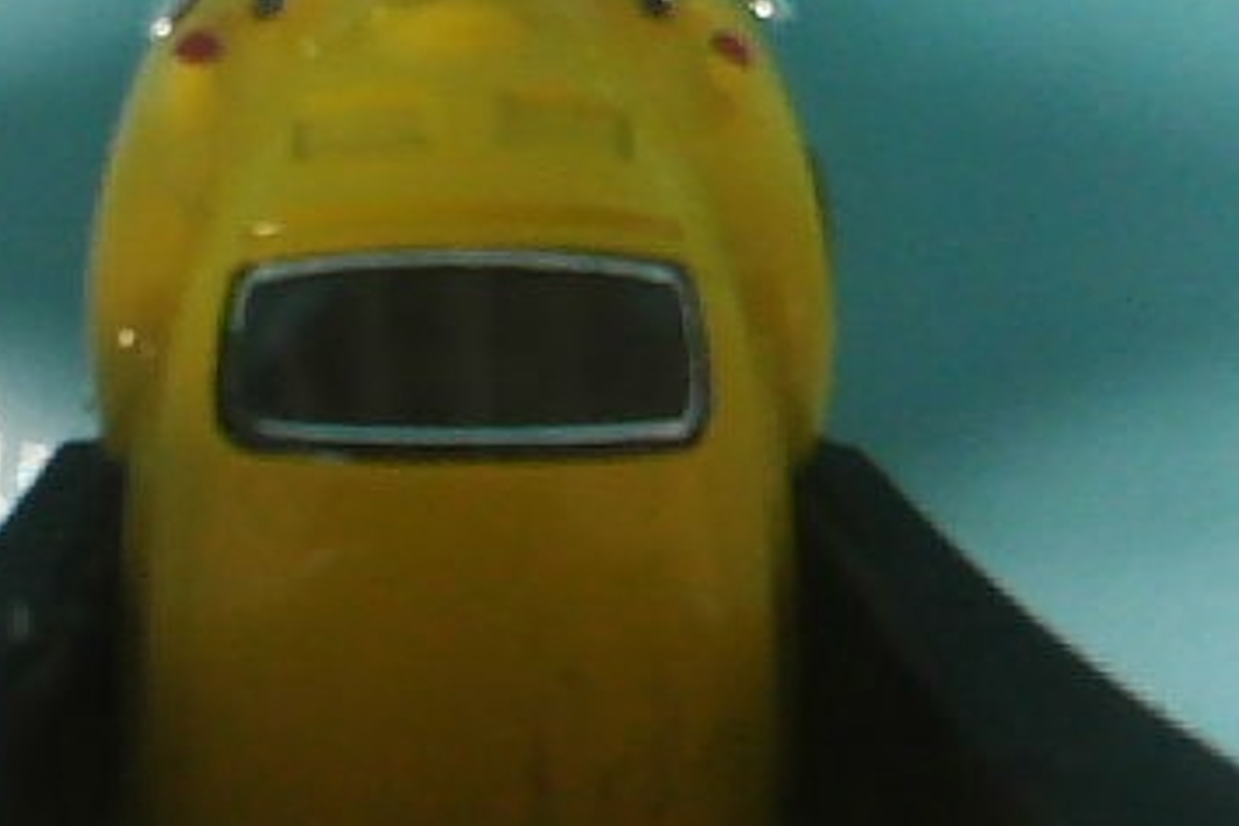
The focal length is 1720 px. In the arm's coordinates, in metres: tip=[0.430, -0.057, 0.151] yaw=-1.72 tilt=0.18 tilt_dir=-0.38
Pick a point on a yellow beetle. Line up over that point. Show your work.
Yellow beetle: pixel (456, 561)
Where the gripper would land: (451, 662)
Gap right in the picture ≈ -0.003 m
Gap up in the picture ≈ 0.017 m
Picture right, in the arm's axes = (cos(yaw), sin(yaw)) = (cos(-1.72), sin(-1.72)) = (-0.149, -0.989)
Picture up, in the arm's axes = (-sin(yaw), cos(yaw)) = (0.989, -0.149)
Move = gap right × picture right + gap up × picture up = -0.003 × (-0.149, -0.989) + 0.017 × (0.989, -0.149) = (0.017, 0.000) m
New position = tip + move = (0.430, -0.057) + (0.017, 0.000) = (0.447, -0.057) m
Length of the move = √(0.017² + 0.000²) = 0.017 m
Already lined up (within 0.02 m)? 0.017 < 0.02, so yes
